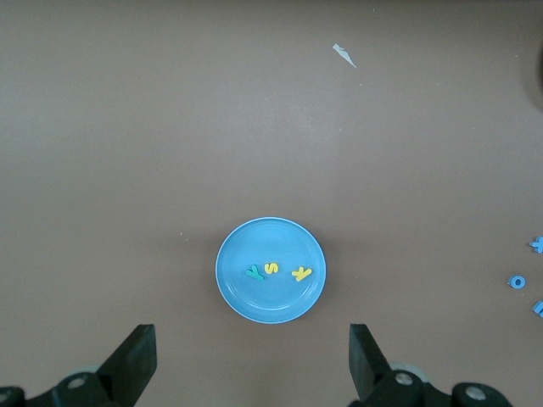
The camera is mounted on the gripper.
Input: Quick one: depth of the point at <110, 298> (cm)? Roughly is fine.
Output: Close to 63cm.
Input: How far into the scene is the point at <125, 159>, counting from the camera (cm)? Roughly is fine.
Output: Roughly 60cm.
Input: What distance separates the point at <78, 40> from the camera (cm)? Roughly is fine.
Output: Depth: 57cm.
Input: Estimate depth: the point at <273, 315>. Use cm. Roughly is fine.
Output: Depth: 61cm.
